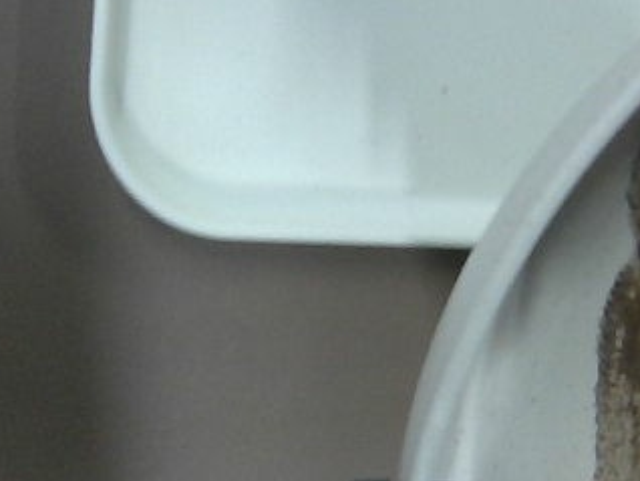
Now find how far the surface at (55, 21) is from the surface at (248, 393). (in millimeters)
My estimate is 109 mm.
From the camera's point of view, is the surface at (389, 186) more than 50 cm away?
no
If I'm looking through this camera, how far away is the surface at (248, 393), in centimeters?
Close to 25.5 cm.
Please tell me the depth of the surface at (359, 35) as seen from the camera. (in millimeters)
228 mm.
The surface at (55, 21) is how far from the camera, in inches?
I'd estimate 8.4 in.
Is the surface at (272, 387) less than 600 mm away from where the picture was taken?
yes
